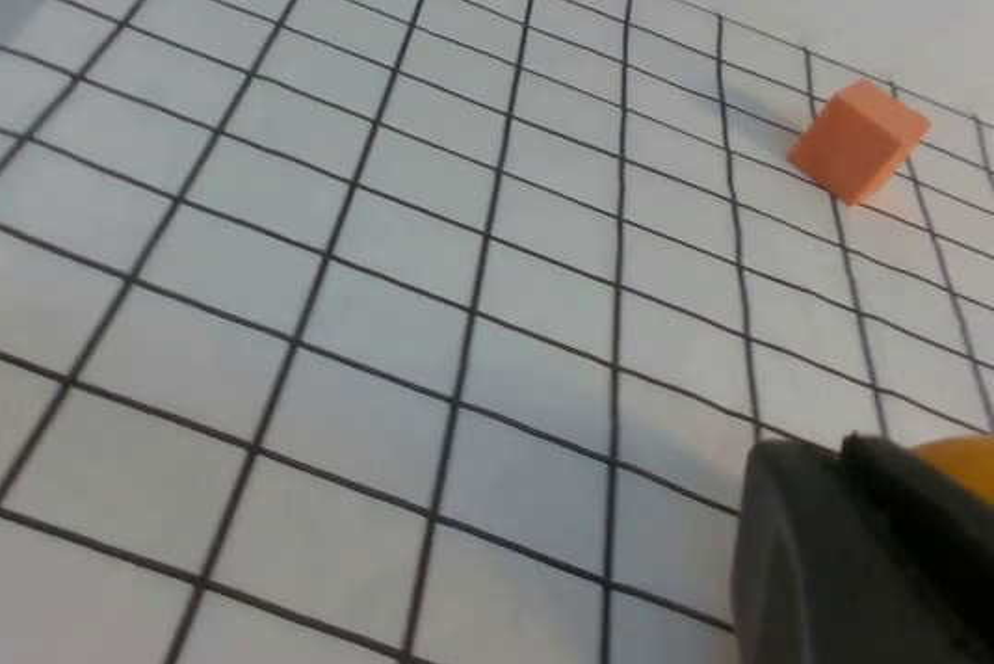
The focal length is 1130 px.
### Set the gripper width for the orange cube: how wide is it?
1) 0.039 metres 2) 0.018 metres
1) 0.039 metres

